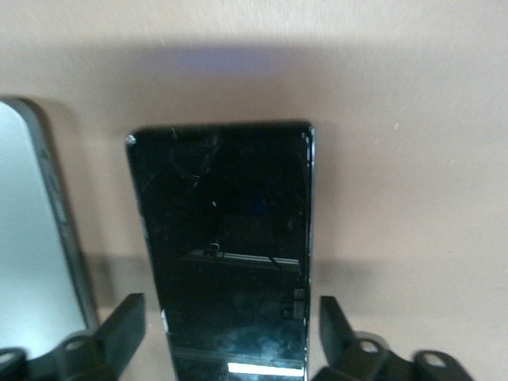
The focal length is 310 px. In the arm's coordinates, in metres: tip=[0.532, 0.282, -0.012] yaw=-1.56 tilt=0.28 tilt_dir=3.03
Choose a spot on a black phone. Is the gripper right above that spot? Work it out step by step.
Black phone: pixel (225, 237)
Going straight down, the gripper lands at: (235, 303)
Error right in the image ≈ -0.001 m
Error up in the image ≈ 0.052 m
Image right, in the arm's axes = (cos(yaw), sin(yaw)) = (cos(-1.56), sin(-1.56)) = (0.011, -1.000)
Image up, in the arm's axes = (-sin(yaw), cos(yaw)) = (1.000, 0.011)
Move = error right * image right + error up * image up = -0.001 * (0.011, -1.000) + 0.052 * (1.000, 0.011) = (0.052, 0.002) m
Target = tip + move = (0.532, 0.282) + (0.052, 0.002) = (0.584, 0.284) m
Distance to move = sqrt(0.052^2 + 0.002^2) = 0.052 m
Lined up (within 0.02 m)? 0.052 >= 0.02, so no
